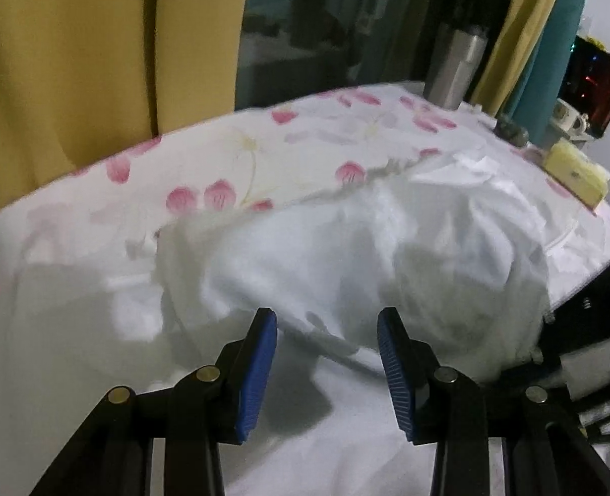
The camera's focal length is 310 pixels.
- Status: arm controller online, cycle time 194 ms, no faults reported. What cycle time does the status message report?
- The reported cycle time is 194 ms.
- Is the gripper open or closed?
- It is open.
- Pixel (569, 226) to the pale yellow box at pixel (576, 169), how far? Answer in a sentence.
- I'd say 12.5 cm.
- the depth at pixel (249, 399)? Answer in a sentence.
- That's 7.9 cm.
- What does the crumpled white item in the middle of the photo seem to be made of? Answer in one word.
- Fabric
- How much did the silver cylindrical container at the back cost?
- I can't tell its price from the photo.
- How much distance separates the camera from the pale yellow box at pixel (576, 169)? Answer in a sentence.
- That's 31.7 cm.
